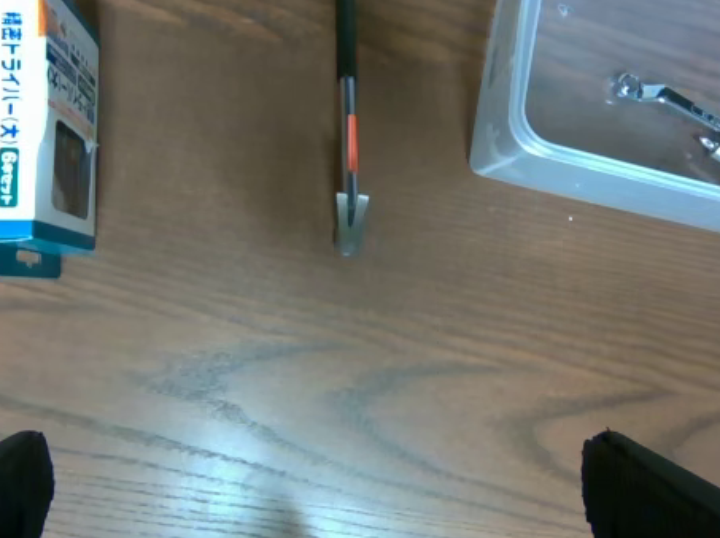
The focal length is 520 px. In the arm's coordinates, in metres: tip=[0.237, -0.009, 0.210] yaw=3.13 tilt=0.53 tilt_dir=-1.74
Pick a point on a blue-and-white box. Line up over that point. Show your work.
Blue-and-white box: at (45, 45)
Spot straight below the gripper: (301, 351)
Offset right in the image ≈ -0.124 m
Offset up in the image ≈ 0.149 m
Image right, in the arm's axes = (cos(yaw), sin(yaw)) = (cos(3.13), sin(3.13)) = (-1.000, 0.012)
Image up, in the arm's axes = (-sin(yaw), cos(yaw)) = (-0.012, -1.000)
Move = offset right * image right + offset up * image up = -0.124 * (-1.000, 0.012) + 0.149 * (-0.012, -1.000) = (0.122, -0.150) m
New position = tip + move = (0.237, -0.009) + (0.122, -0.150) = (0.359, -0.159) m
Distance to move = sqrt(0.122^2 + (-0.150)^2) = 0.193 m
Lined up already (within 0.02 m)? 0.193 >= 0.02, so no
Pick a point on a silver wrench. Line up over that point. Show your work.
Silver wrench: at (646, 92)
Spot straight below the gripper: (301, 351)
Offset right in the image ≈ 0.223 m
Offset up in the image ≈ 0.171 m
Image right, in the arm's axes = (cos(yaw), sin(yaw)) = (cos(3.13), sin(3.13)) = (-1.000, 0.012)
Image up, in the arm's axes = (-sin(yaw), cos(yaw)) = (-0.012, -1.000)
Move = offset right * image right + offset up * image up = 0.223 * (-1.000, 0.012) + 0.171 * (-0.012, -1.000) = (-0.225, -0.168) m
New position = tip + move = (0.237, -0.009) + (-0.225, -0.168) = (0.012, -0.177) m
Distance to move = sqrt((-0.225)^2 + (-0.168)^2) = 0.281 m
Lined up already (within 0.02 m)? 0.281 >= 0.02, so no
